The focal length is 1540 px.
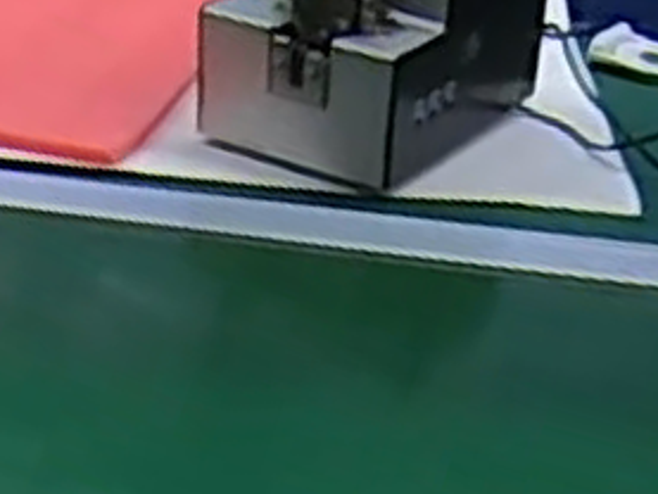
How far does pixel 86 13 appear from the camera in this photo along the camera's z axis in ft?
3.50

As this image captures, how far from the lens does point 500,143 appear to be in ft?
2.97

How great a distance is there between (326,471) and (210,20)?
62.3 cm

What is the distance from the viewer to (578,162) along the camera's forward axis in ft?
2.96

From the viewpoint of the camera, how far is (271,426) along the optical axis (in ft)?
4.56

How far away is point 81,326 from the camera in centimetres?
138.5

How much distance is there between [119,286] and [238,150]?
0.52 m

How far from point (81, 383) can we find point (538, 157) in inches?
24.84

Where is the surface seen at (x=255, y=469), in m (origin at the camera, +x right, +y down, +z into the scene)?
(-0.067, 0.202, 1.393)

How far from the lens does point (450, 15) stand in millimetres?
840

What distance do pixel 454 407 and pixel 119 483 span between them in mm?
322

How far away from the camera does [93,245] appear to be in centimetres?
137.0

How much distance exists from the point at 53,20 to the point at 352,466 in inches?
20.58

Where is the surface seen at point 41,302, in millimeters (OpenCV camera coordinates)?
(-259, 50, 1386)

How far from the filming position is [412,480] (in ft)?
4.51

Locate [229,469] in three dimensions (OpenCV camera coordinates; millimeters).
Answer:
(-91, 202, 1394)

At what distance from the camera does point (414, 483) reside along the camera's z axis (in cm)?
137.5
